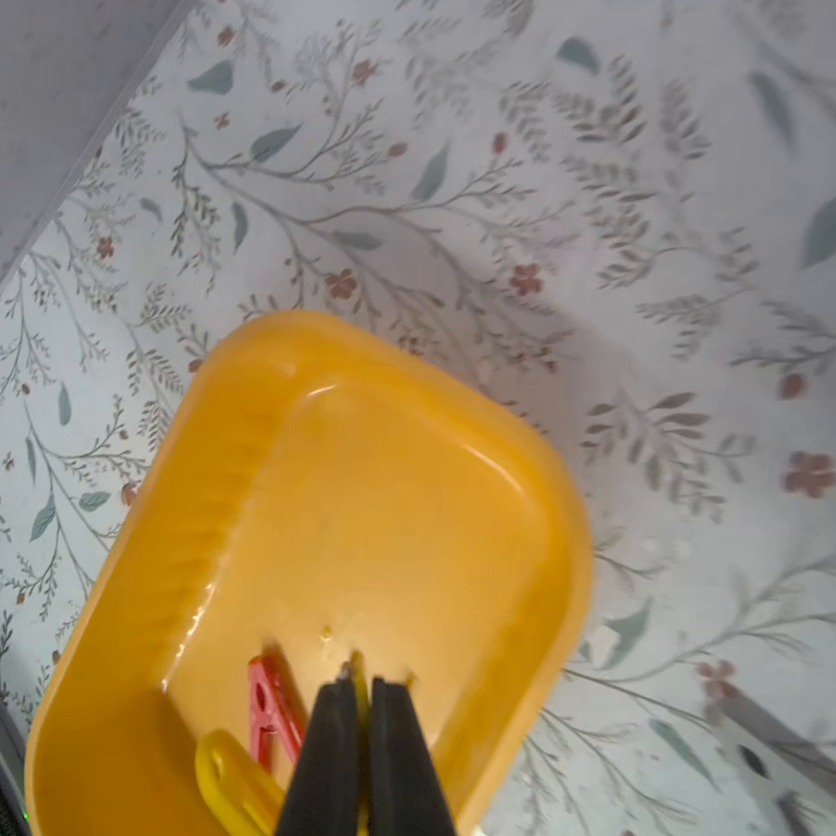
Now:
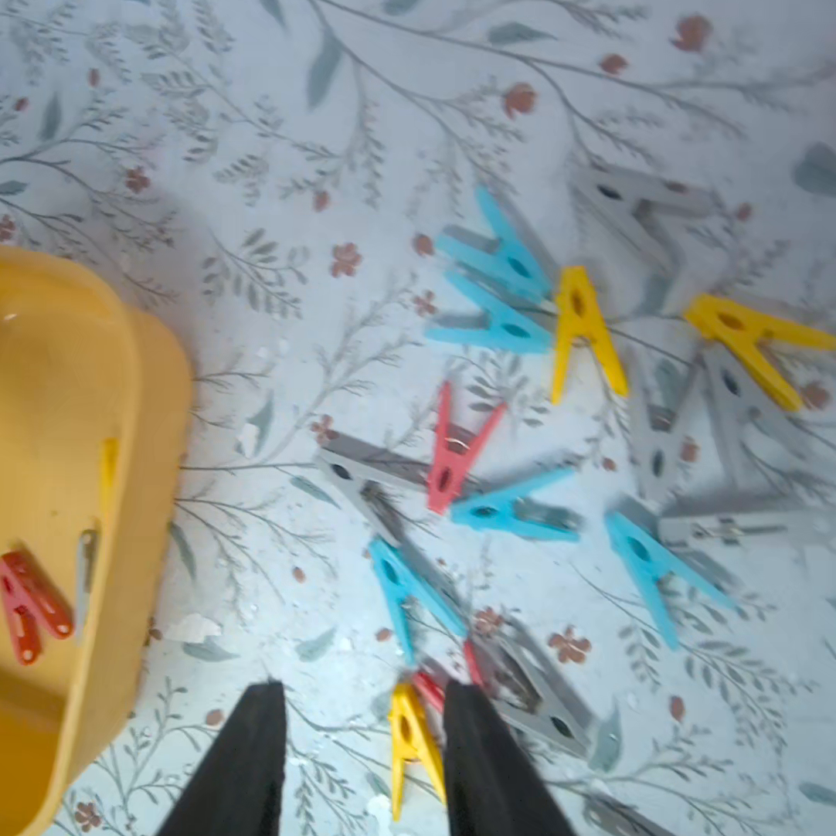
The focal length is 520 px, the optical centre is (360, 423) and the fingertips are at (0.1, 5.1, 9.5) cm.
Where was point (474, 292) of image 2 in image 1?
out of view
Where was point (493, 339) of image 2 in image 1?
out of view
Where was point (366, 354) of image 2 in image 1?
[811, 608]
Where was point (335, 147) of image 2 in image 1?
[833, 324]
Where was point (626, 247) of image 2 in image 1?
out of view
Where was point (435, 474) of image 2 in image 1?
out of view
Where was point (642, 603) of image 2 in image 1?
out of view
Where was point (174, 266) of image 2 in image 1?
[550, 398]
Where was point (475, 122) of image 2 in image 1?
out of view
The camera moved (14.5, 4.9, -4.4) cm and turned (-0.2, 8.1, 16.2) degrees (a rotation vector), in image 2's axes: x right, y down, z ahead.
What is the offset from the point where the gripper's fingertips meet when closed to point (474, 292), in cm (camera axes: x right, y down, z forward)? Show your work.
In image 1: out of view, so can't triangulate
Estimated depth: about 23.5 cm
Right of the camera: about 5.1 cm
Down from the camera: about -5.5 cm
From the fingertips = (right, down, depth) - fingertips = (5.1, -5.5, 23.5) - (0.1, 5.1, 9.5) = (5.0, -10.6, 14.0) cm
Between the fingers? no
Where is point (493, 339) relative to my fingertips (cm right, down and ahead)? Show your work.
In image 1: out of view, so can't triangulate
Estimated depth: about 23.2 cm
Right of the camera: about 5.9 cm
Down from the camera: about -3.5 cm
From the fingertips = (right, down, depth) - fingertips = (5.9, -3.5, 23.2) - (0.1, 5.1, 9.5) = (5.8, -8.6, 13.7) cm
Between the fingers? no
